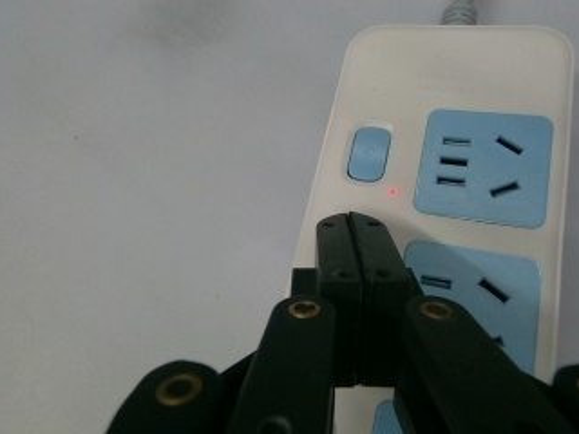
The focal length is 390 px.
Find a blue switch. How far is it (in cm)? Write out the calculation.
Position in the image: (370, 154)
Edges: (352, 150), (386, 157)
Span in the image = √((386 − 352)² + (157 − 150)²) = 35 px
True span ≈ 1.0 cm
Depth = focal length × true span / span in the image = 390 × 1.0 / 35 = 11.1 cm
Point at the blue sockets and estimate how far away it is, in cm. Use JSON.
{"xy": [482, 167], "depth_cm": 11.0}
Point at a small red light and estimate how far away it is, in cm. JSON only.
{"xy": [393, 190], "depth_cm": 11.4}
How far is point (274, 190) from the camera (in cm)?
15.5
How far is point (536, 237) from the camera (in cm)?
10.1
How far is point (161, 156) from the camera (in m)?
0.175
